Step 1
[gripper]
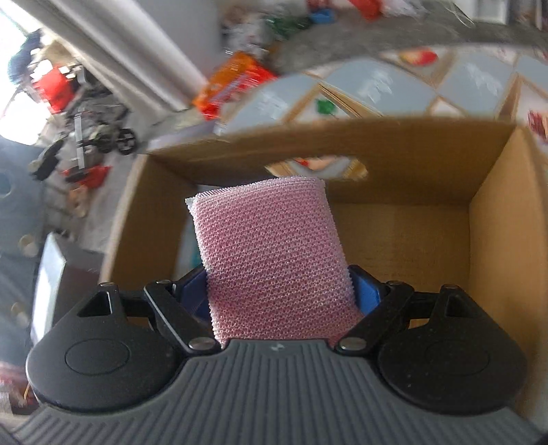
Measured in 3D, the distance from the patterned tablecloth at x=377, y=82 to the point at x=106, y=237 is 150.8 cm.
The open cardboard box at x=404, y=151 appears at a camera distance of 16.1 cm.
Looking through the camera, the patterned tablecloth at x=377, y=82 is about 29.8 cm away.
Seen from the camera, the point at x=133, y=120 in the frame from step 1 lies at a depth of 145.9 cm.
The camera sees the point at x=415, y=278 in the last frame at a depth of 19.5 cm.
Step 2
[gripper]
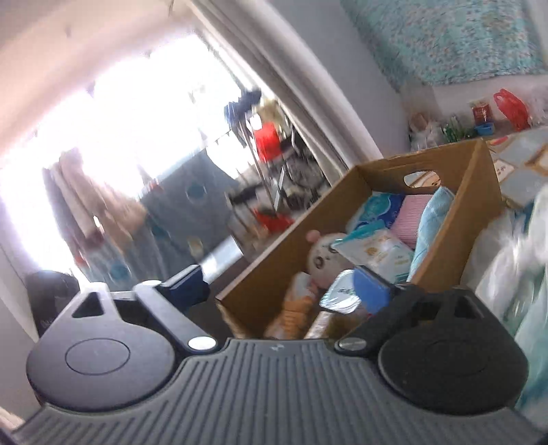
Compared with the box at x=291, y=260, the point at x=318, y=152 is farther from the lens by 131.6 cm.
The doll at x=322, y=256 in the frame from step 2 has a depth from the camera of 41.7 cm.
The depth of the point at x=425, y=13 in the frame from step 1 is 91.7 cm.
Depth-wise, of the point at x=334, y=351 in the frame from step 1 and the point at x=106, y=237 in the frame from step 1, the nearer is the point at x=334, y=351 in the frame from step 1.
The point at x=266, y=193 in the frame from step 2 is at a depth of 230.9 cm.
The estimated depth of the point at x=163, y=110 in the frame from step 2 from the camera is 244.0 cm.
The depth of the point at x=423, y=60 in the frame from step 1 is 28.0 cm.
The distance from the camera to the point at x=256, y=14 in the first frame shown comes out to 120.0 cm.
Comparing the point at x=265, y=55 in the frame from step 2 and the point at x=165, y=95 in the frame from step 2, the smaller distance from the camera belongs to the point at x=265, y=55 in the frame from step 2.
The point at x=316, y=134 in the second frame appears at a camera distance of 164.3 cm.
